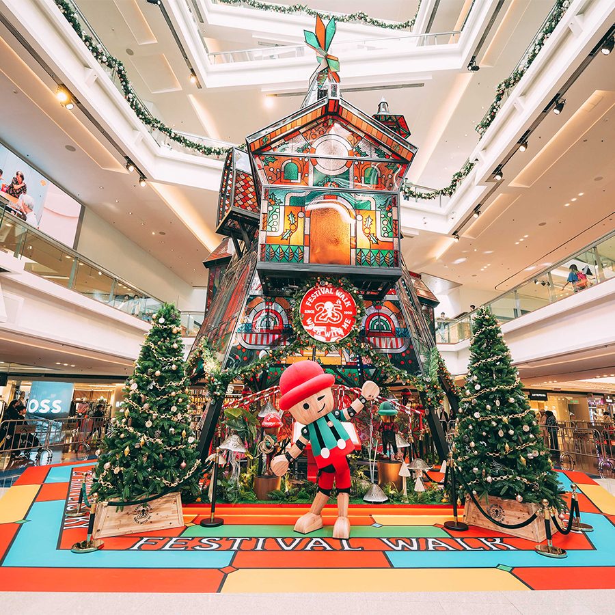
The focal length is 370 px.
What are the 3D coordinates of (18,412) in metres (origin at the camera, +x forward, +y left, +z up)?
(10.50, 8.17, -2.97)

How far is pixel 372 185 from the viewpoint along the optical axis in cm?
662

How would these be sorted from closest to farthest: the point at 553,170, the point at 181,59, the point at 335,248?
1. the point at 335,248
2. the point at 553,170
3. the point at 181,59

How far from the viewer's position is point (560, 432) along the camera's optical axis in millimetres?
14047

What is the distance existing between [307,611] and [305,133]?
6.67 meters

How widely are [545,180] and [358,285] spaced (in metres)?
8.34

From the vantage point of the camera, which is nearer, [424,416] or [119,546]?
[119,546]

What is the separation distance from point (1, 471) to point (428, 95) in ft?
61.5

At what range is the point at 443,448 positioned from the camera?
20.4 feet

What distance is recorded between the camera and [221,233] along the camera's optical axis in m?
8.30

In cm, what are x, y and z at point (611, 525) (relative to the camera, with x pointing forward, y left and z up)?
(465, -381, -274)

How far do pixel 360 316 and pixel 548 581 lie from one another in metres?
3.92

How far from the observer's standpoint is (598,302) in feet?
24.5

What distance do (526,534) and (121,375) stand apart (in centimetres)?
1673

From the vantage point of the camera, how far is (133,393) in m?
4.65

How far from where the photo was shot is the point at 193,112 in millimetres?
17094

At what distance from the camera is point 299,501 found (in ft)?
19.0

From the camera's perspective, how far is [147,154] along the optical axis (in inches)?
475

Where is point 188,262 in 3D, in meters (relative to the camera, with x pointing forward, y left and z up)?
(19.42, 6.24, 2.38)

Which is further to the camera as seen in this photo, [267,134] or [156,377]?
[267,134]

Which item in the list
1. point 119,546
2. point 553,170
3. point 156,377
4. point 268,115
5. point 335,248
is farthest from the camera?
point 268,115

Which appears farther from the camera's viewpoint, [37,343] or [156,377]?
[37,343]

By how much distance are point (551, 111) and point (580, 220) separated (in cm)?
622
